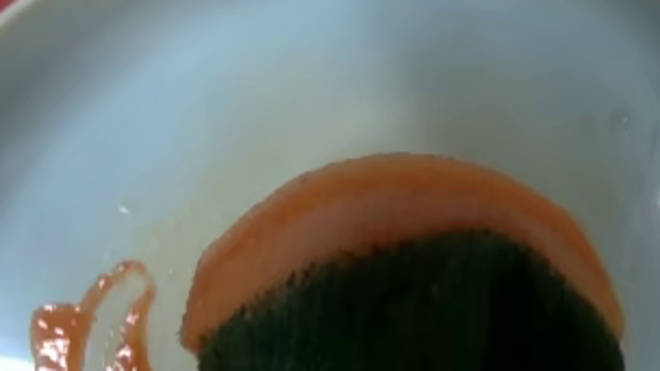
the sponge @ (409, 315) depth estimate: 7.4 cm
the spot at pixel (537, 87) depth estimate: 12.6 cm
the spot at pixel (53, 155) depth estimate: 12.1 cm
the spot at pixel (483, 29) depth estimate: 12.1 cm
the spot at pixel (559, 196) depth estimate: 13.3 cm
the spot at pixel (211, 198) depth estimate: 12.6 cm
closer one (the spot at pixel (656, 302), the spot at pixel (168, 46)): The spot at pixel (168, 46)
